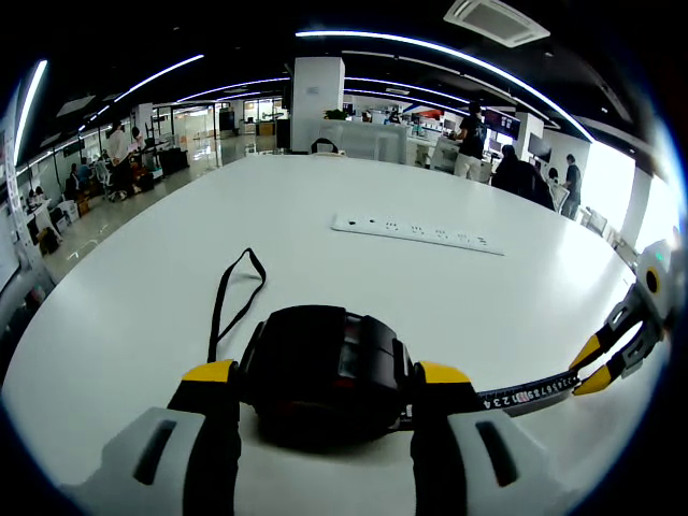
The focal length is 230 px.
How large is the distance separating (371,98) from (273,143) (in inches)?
113.83

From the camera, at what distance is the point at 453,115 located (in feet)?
14.965

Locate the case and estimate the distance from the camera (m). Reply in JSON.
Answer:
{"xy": [321, 349], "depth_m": 0.078}

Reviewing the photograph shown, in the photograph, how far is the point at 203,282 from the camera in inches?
8.52

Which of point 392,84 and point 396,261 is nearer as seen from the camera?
point 396,261

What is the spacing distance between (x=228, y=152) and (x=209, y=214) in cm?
489.0

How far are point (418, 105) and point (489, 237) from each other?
6.314m

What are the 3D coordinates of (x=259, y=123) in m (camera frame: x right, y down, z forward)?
(-1.950, -3.496, 4.801)

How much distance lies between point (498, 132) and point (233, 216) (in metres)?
3.513

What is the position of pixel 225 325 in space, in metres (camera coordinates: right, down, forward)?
(-0.097, 0.058, 0.176)

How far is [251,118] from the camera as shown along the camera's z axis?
4.806 meters

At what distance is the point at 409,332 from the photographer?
18.3 centimetres

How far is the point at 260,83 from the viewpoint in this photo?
423.9 cm

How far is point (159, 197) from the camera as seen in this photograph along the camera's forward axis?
2397mm

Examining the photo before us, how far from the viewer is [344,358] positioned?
76 millimetres

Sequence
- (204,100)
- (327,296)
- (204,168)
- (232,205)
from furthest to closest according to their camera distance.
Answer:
(204,100) > (204,168) > (232,205) > (327,296)

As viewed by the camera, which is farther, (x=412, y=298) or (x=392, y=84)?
(x=392, y=84)

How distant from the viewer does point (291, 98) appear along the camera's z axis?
3972 mm
